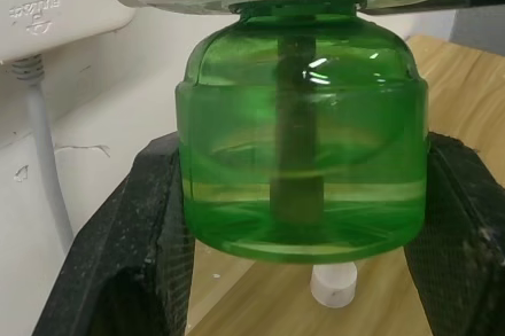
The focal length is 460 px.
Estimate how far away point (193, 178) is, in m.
0.070
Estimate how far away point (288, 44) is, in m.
0.064
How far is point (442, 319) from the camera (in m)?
0.071
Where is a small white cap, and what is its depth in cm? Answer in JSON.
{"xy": [334, 280], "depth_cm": 26.5}
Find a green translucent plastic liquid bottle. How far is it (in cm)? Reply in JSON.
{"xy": [301, 100], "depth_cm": 6.2}
